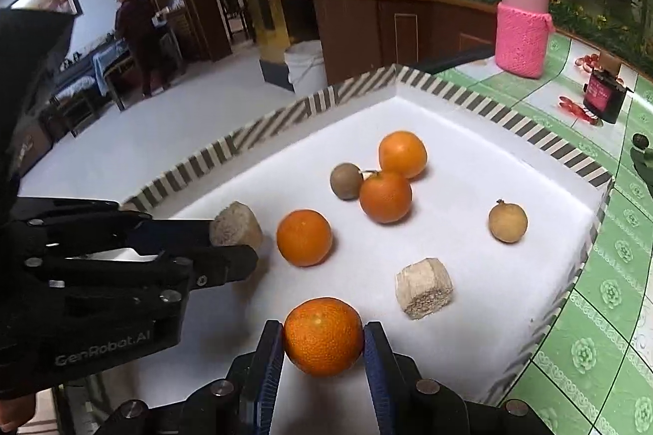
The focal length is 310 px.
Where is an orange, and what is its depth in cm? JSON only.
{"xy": [324, 334], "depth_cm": 10.6}
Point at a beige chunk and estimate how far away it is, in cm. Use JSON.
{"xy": [423, 286], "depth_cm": 13.2}
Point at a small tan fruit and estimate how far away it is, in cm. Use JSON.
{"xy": [506, 217], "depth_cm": 14.9}
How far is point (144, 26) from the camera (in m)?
2.118
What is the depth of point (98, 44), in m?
2.240
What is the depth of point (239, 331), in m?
0.154
